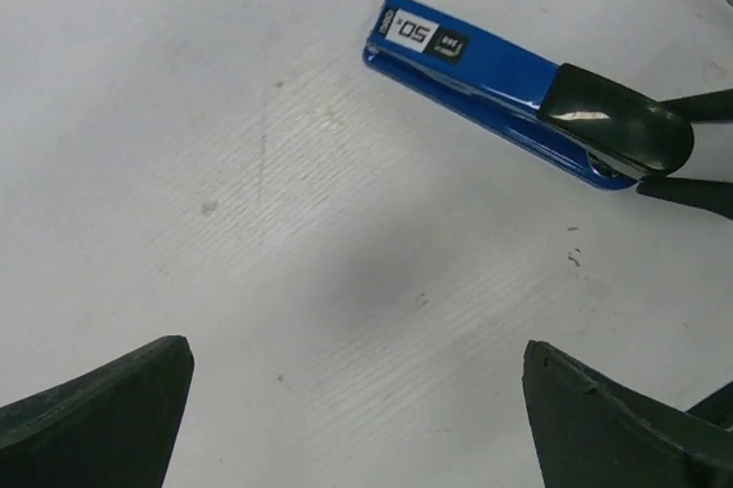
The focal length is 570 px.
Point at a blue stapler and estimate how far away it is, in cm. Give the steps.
Pixel: (607, 133)
Opposite edges: (374, 28), (678, 168)
Size in the image = √((678 - 374)² + (168 - 28)²) = 335 px
Physical size ≈ 14.5 cm
Distance = focal length × physical size / size in the image = 570 × 14.5 / 335 = 24.7 cm
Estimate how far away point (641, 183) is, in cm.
26.1
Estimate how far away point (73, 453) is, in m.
0.092
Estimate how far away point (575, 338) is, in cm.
30.4
